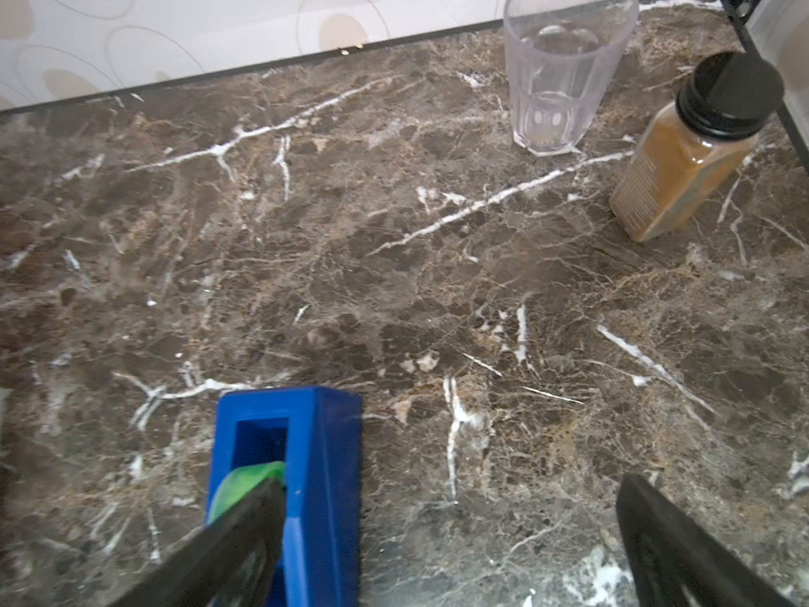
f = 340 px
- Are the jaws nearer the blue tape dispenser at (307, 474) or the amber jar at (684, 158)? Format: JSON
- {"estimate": "blue tape dispenser"}
